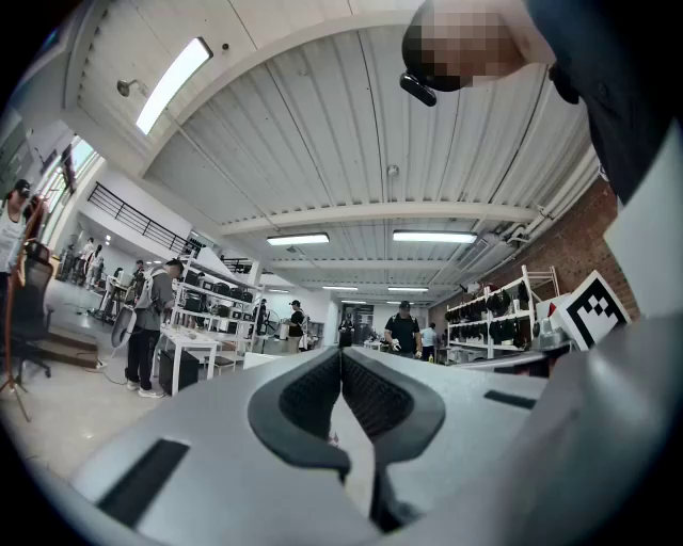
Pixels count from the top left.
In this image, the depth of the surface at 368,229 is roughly 2.82 metres.
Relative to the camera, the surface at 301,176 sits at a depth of 1.83 metres.
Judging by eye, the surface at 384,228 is 2.73 metres from the camera.
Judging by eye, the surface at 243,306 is 3.45 metres from the camera.
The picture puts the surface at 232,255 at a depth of 4.82 metres.
